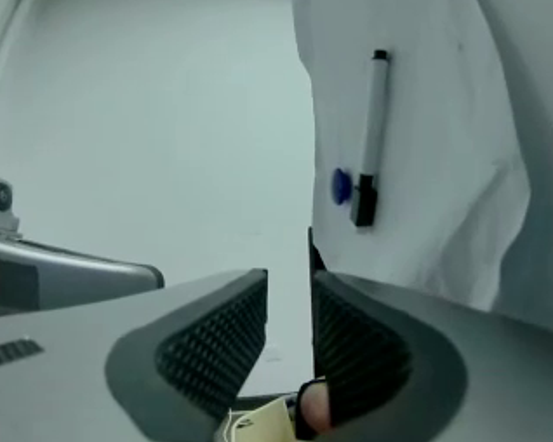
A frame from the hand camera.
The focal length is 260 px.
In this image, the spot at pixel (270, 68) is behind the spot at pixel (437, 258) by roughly 1366 millimeters.
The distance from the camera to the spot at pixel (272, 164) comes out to 1478 millimeters.
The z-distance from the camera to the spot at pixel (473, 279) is 80 millimeters.
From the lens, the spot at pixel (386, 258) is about 146 millimeters away.
